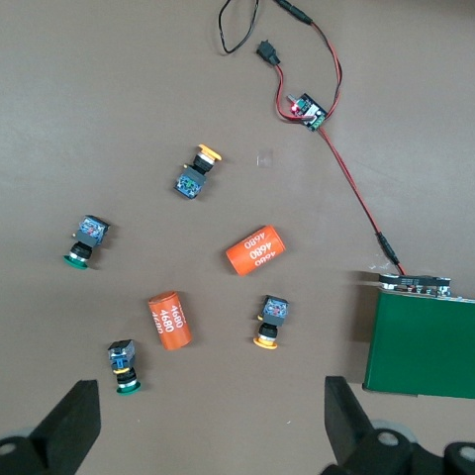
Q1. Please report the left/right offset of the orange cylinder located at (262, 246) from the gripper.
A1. Right: 4.5 cm

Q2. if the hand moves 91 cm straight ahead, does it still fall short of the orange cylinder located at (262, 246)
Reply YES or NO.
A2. NO

